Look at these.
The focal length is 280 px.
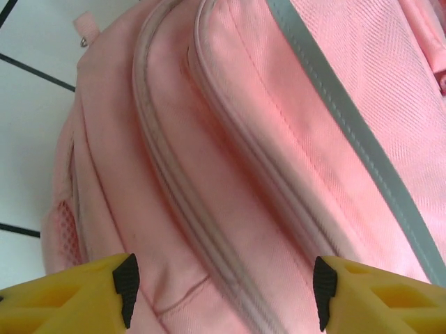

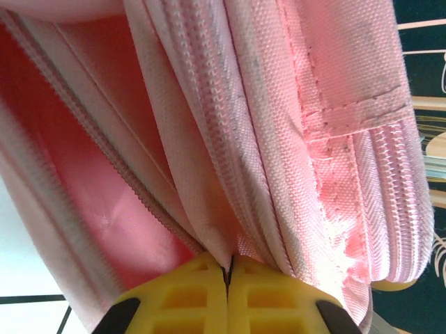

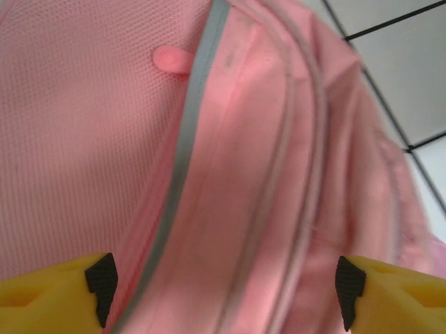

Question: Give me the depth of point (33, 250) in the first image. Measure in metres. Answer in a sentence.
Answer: Point (33, 250) in the first image sits about 0.170 metres away.

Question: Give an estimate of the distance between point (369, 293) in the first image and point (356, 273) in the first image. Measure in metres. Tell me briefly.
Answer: Looks like 0.011 metres.

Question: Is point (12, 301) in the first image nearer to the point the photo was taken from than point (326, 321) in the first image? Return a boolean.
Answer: True

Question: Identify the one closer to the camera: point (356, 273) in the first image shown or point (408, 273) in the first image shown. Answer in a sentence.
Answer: Pretty sure it's point (356, 273) in the first image shown.

